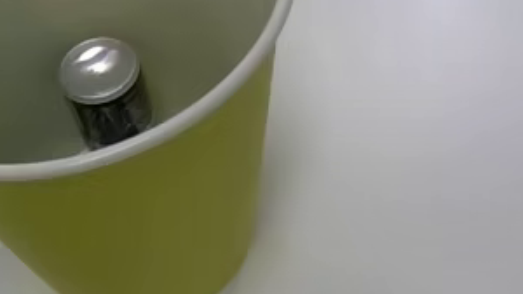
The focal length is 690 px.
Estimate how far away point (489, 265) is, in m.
0.438
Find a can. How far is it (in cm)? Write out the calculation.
Location: (108, 94)
Endpoints: (70, 104), (141, 75)
Size in pixels = √((141 - 70)² + (104 - 75)²) = 77 px
Actual size ≈ 4.7 cm
Depth = focal length · actual size / size in pixels = 690 · 4.7 / 77 = 42.1 cm
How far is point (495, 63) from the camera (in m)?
0.517
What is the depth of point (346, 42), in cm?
54.5
